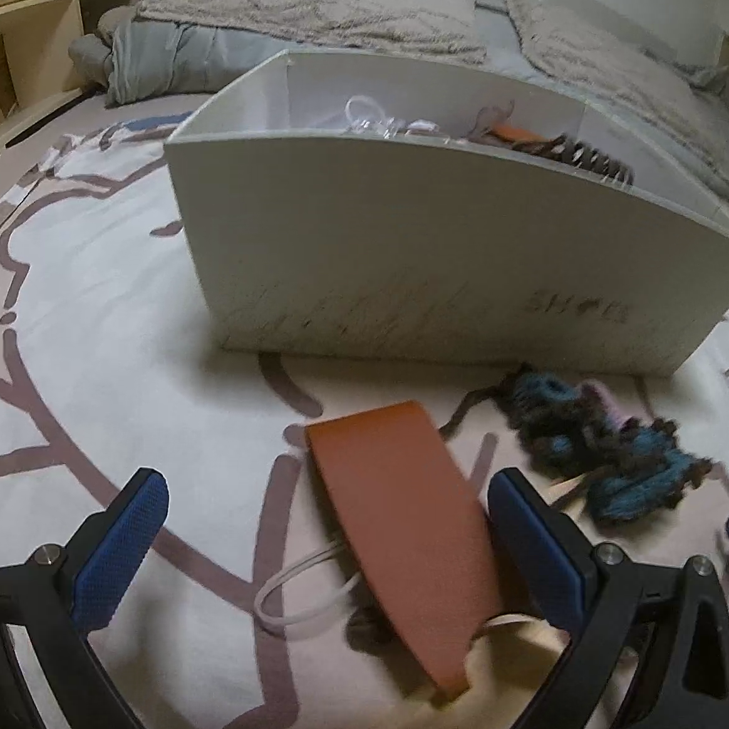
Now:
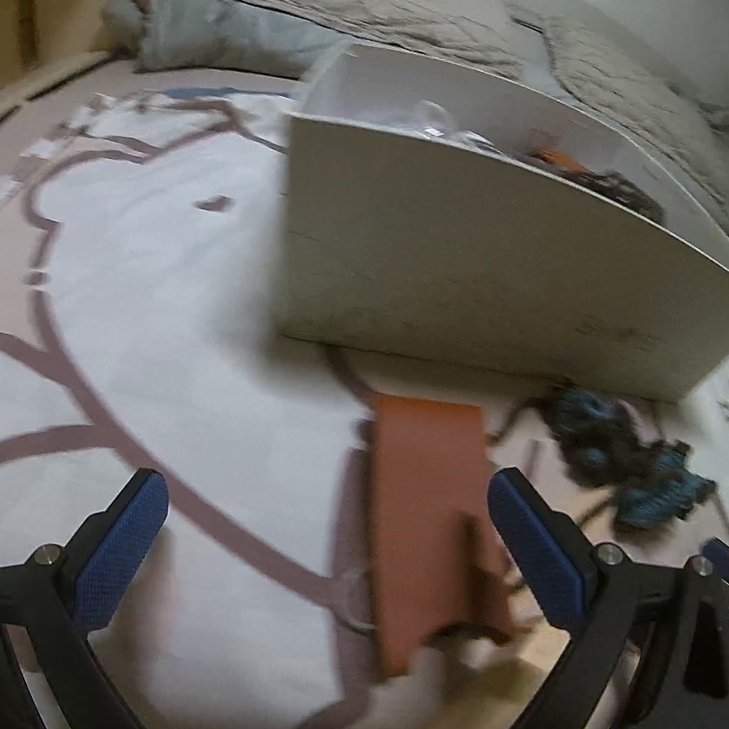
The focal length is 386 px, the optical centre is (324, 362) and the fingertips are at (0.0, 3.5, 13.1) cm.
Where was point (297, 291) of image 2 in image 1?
[220, 306]
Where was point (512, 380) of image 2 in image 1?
[462, 370]
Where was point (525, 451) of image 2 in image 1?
[480, 445]
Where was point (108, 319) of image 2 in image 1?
[64, 349]
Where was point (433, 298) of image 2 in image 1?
[364, 295]
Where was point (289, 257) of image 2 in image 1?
[200, 276]
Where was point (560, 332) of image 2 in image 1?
[511, 313]
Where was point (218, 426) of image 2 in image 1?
[156, 440]
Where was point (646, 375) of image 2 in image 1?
[623, 349]
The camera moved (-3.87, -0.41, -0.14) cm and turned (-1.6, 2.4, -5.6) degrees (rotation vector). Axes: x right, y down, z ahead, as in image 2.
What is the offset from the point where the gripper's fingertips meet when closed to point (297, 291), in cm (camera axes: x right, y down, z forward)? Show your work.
In image 1: (220, 306)
Lens distortion: small
With the camera's turn undone = (220, 306) rotated by (1.6, -2.4, 5.6) degrees = (209, 283)
Disparity in x = 209 − 297 = -88 px
Pixels from centre = 209 − 324 = -115 px
Depth = (focal length × move right − pixels from centre × move ahead) ÷ disparity = (386 × (-3.87) − (-115) × (-0.14)) ÷ (-88) = (-1493.82 − 16.1) ÷ (-88) = -1509.92 ÷ (-88) = 17.2 cm
Right of the camera = (x − centre x) × depth ÷ focal length = (297 − 324) × 17.2 ÷ 386 = -1.2 cm
Down from the camera = (y − centre y) × depth ÷ focal length = (291 − 362) × 17.2 ÷ 386 = -3.2 cm
Offset = (right, down, depth) − fingertips = (-1.2, -3.2, 17.2) − (0.0, 3.5, 13.1) = (-1.2, -6.7, 4.1) cm
Between the fingers? no
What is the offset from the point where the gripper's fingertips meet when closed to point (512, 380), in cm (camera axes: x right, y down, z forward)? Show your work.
In image 1: (462, 370)
Lens distortion: too large to triangulate
Depth by eye ≈ 18.9 cm
Right of the camera ≈ 10.0 cm
Down from the camera ≈ 0.9 cm
Offset = (right, down, depth) − fingertips = (10.0, 0.9, 18.9) − (0.0, 3.5, 13.1) = (10.0, -2.6, 5.8) cm
Between the fingers? no
